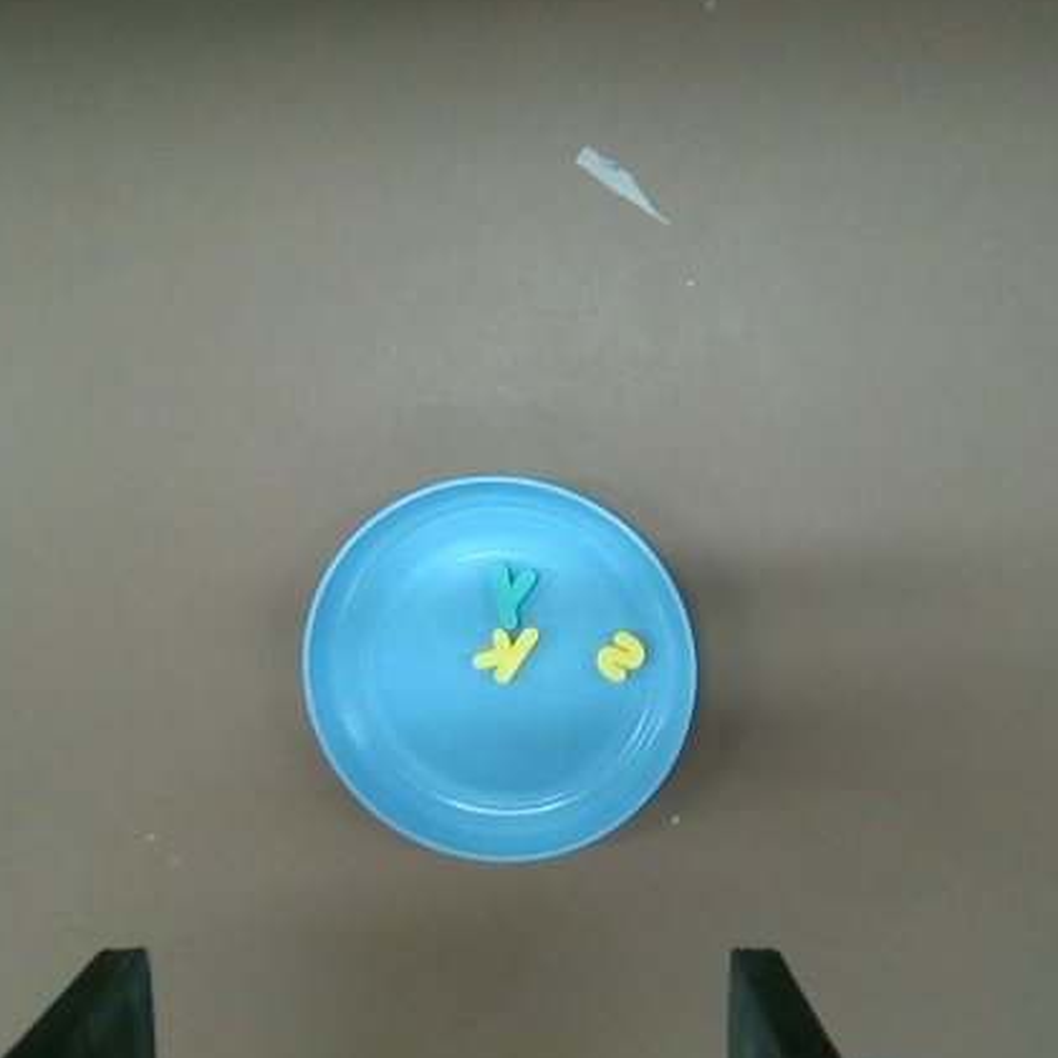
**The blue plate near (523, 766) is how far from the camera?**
I'd estimate 20.0 inches.

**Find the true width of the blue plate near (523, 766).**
7.7 inches, roughly.

